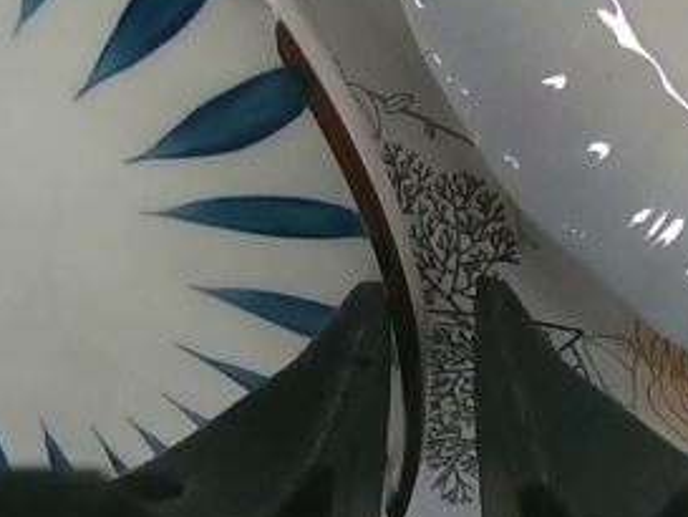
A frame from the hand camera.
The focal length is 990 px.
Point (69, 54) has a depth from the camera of 153 mm.
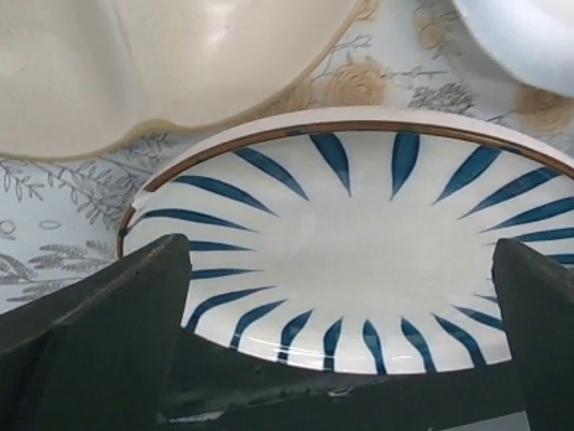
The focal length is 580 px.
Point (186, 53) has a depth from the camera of 206 mm.
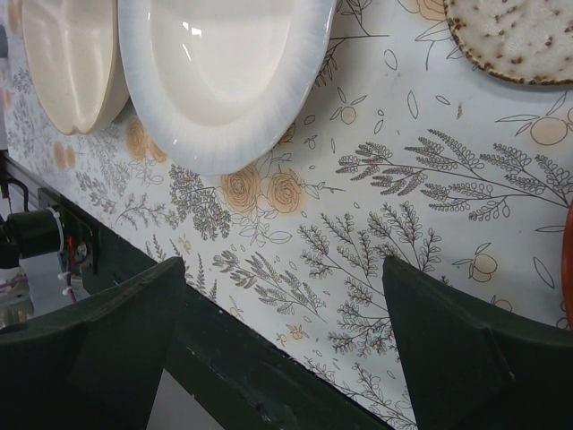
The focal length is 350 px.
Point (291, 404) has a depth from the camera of 260 mm.
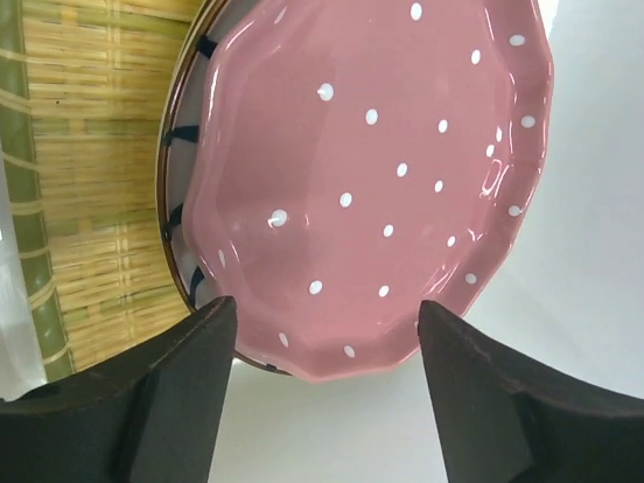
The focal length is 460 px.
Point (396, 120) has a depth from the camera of 195 mm.
